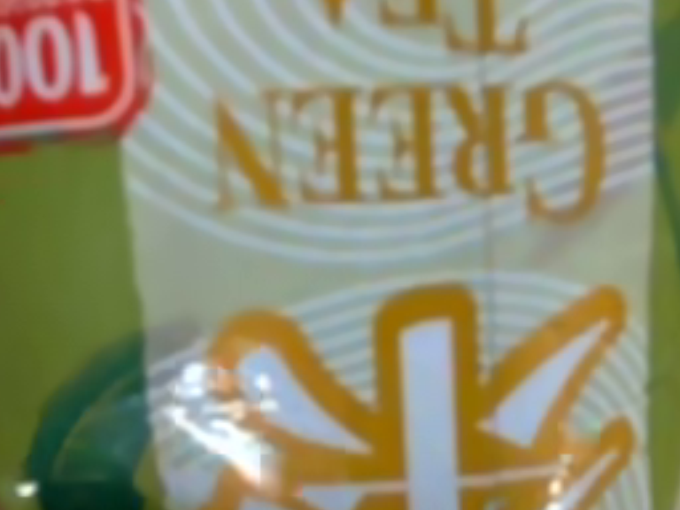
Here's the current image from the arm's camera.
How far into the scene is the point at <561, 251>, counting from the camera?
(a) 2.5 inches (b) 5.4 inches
(a)
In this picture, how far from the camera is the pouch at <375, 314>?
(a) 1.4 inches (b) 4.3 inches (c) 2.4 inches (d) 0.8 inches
(c)
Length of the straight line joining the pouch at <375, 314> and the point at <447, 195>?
0.4 inches
